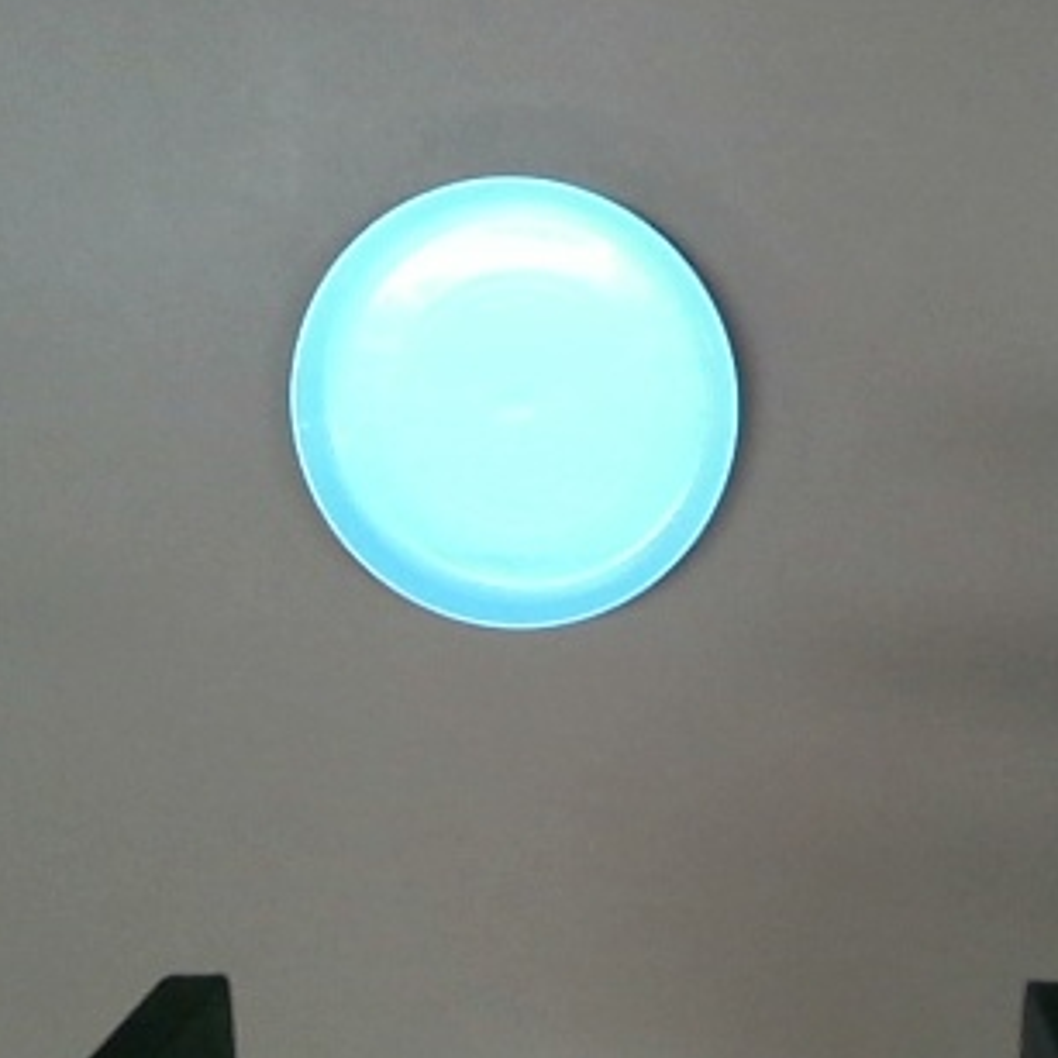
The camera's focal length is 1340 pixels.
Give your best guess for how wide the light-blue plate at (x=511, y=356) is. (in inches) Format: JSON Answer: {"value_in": 7.3}
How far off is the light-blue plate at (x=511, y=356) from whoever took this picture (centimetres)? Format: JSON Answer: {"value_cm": 56.0}
